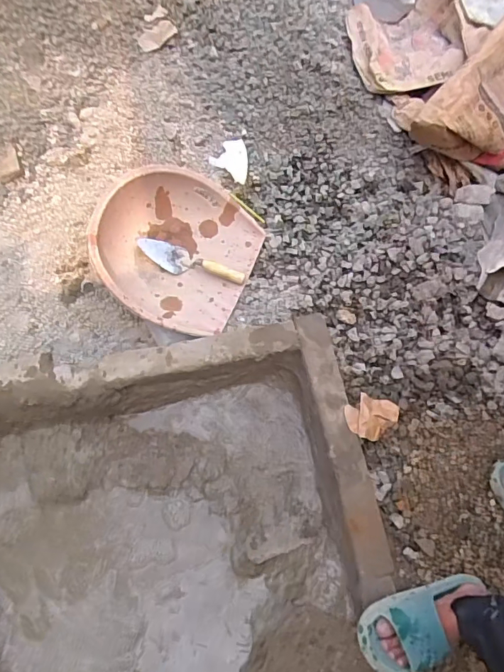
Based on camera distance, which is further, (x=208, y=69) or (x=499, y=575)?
(x=208, y=69)

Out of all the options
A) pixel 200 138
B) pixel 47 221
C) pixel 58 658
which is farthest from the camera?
pixel 200 138

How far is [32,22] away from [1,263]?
1.062 meters

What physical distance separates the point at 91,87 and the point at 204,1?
50.5 centimetres

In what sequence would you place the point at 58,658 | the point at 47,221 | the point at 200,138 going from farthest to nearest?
the point at 200,138, the point at 47,221, the point at 58,658

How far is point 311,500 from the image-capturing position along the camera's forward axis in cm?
114.5

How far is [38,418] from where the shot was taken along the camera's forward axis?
3.891 feet

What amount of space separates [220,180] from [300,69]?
414mm

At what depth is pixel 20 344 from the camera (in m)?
1.164

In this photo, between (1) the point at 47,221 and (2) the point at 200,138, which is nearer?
(1) the point at 47,221

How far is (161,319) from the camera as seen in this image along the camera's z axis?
1.131m

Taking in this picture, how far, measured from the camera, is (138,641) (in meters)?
0.969

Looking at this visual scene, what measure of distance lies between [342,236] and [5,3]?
1.549m

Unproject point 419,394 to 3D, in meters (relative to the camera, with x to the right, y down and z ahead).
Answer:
(0.422, 0.147, 1.126)

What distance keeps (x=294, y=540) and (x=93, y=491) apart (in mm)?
493

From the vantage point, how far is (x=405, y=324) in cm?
117.9

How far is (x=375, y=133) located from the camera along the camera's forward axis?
4.262ft

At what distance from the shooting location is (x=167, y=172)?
1.228 metres

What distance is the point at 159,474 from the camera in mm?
1089

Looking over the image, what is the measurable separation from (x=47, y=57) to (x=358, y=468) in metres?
1.744

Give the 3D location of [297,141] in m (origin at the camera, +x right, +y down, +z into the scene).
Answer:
(0.140, -0.603, 1.392)

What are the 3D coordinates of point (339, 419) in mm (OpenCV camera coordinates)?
(206, 196, 1053)

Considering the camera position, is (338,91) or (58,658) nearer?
(58,658)
